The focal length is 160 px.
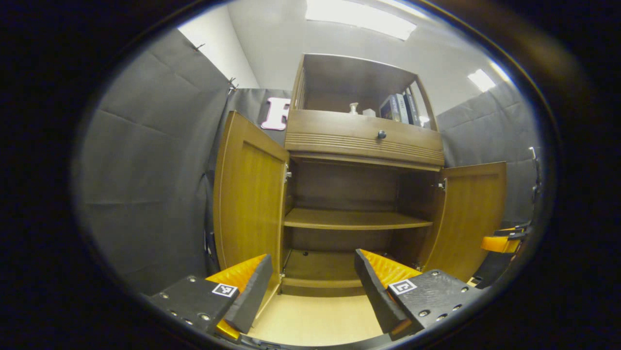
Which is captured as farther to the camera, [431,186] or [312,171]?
[312,171]

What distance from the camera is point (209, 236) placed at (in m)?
0.80

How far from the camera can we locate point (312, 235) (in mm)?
725

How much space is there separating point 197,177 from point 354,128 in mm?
902

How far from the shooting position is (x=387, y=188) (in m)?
0.72

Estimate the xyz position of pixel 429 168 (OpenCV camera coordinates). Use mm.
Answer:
(393, -28, 395)

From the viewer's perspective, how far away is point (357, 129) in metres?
0.40

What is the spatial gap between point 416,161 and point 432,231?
285mm

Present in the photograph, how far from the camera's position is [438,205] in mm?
379

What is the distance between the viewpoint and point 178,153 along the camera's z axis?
611 millimetres

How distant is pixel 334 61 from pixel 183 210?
112.8cm

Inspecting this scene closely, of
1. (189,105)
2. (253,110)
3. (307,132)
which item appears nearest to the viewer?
(307,132)

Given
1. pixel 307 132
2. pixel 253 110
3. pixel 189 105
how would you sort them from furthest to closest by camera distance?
pixel 253 110
pixel 189 105
pixel 307 132

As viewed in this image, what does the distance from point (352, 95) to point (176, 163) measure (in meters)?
1.02

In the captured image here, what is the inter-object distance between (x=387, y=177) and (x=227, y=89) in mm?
1336

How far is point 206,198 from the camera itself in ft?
2.69

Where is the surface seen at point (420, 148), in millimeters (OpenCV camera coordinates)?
(350, -101, 387)

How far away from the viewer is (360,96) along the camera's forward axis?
0.68 meters

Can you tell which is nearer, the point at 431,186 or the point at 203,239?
the point at 431,186

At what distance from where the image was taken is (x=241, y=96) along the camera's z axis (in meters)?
0.94

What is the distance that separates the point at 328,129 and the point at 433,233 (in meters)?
0.52

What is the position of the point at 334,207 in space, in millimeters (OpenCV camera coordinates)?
(126, 171, 734)
